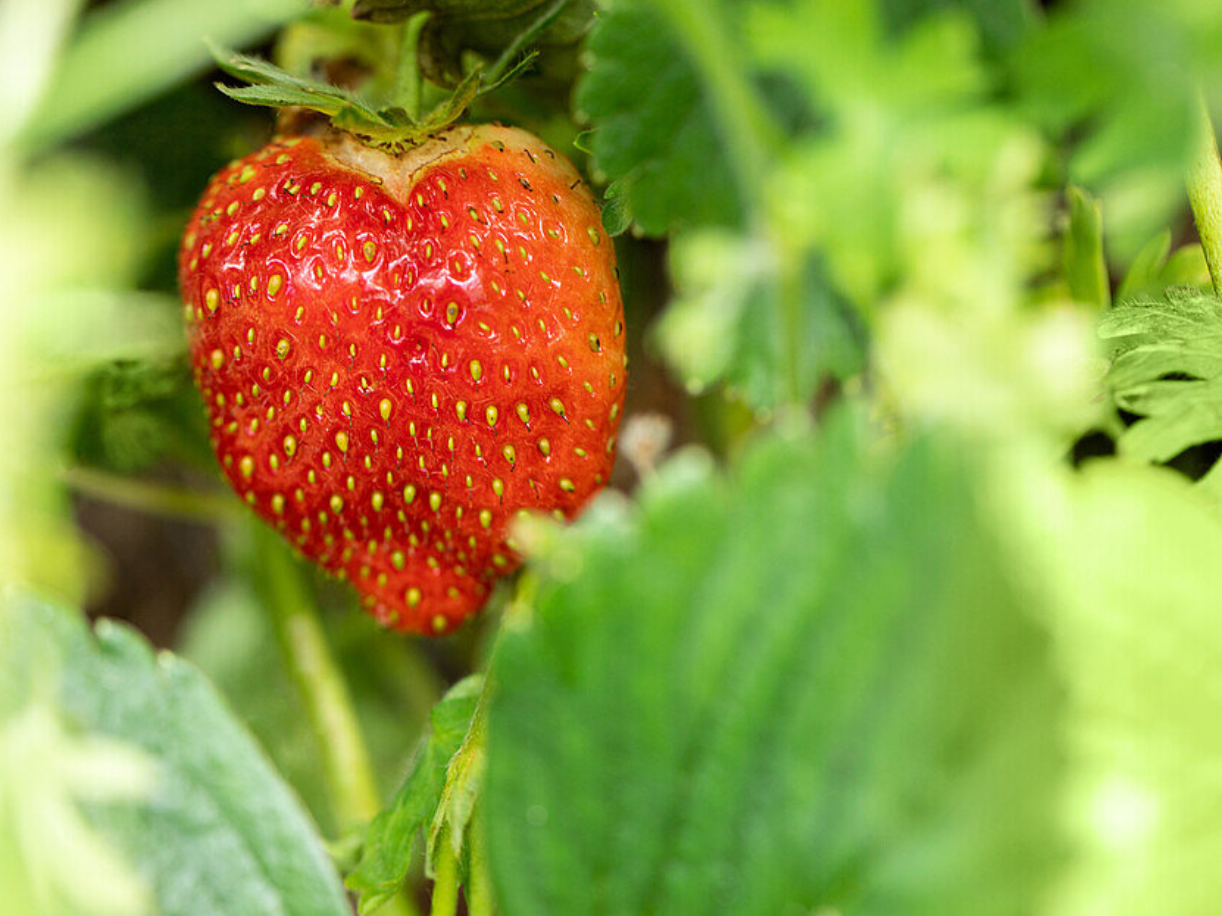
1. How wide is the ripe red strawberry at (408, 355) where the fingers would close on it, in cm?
Roughly 3.7 cm
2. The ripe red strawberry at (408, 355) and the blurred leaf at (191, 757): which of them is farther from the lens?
The ripe red strawberry
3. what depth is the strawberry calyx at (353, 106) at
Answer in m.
Roughly 0.130 m
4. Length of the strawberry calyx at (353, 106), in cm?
Roughly 2.6 cm
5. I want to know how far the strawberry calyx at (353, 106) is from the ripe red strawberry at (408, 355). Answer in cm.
Roughly 2.1 cm
